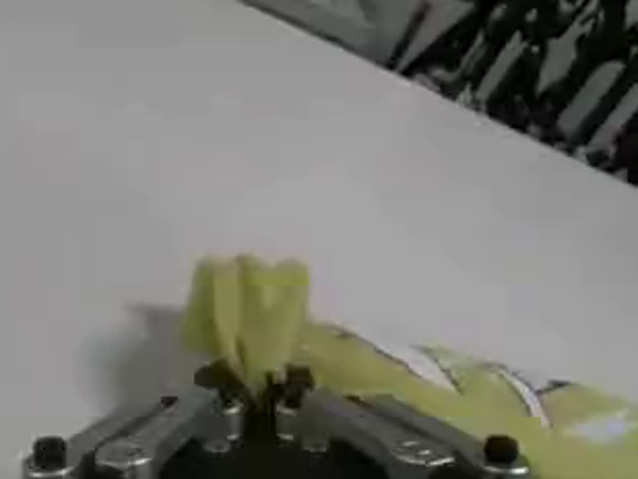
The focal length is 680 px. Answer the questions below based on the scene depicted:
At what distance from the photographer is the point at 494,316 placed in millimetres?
378

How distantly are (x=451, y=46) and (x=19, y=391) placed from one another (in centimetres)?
128.3

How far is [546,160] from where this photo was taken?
68.4 cm

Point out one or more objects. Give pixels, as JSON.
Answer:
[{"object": "cloth", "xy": [248, 316]}]

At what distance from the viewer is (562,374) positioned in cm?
36.4

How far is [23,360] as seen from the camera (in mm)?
199

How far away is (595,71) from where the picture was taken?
1.281m

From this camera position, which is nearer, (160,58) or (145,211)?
(145,211)

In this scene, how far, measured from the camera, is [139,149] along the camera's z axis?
0.330 metres

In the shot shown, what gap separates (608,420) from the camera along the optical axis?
1.024 feet

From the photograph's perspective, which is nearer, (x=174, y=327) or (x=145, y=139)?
(x=174, y=327)

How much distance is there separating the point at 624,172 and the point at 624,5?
0.398 m

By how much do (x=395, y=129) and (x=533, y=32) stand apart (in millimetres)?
705

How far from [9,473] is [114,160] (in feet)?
0.567

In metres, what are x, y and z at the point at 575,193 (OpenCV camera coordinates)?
(0.222, -0.042, 0.643)

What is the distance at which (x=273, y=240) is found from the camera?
326mm

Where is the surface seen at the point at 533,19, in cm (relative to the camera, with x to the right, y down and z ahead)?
(34.2, -35.9, 115.8)

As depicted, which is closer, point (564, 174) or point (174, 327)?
point (174, 327)
